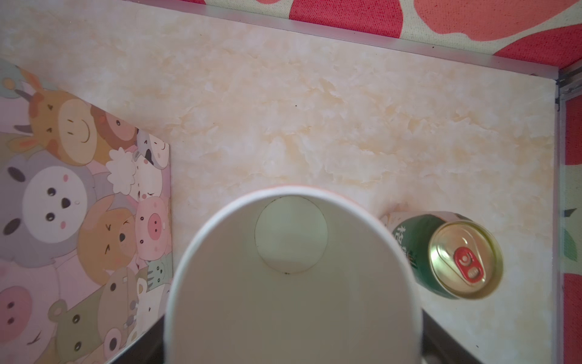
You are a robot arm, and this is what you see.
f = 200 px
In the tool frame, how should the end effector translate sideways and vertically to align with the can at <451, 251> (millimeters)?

122 mm right and 32 mm down

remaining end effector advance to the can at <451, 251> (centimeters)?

5.1 cm

